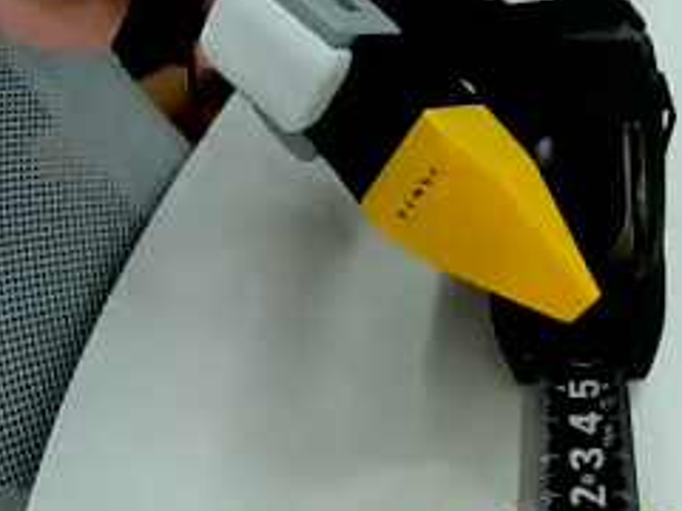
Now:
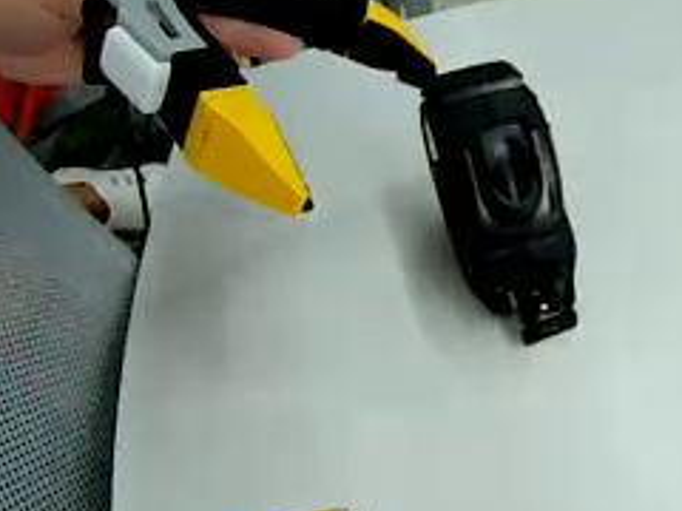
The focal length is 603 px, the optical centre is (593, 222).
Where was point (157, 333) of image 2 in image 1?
[157, 247]
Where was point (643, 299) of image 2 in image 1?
out of view
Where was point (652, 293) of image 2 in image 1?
out of view
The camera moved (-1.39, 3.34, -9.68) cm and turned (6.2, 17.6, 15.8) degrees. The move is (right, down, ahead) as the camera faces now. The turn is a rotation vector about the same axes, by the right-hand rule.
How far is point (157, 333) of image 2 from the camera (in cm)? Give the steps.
Same point in image 1: (157, 247)
Lens distortion: too large to triangulate
Depth by eye ≈ 23.6 cm
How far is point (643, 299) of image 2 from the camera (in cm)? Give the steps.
Same point in image 1: out of view, so can't triangulate
Depth by eye ≈ 24.9 cm
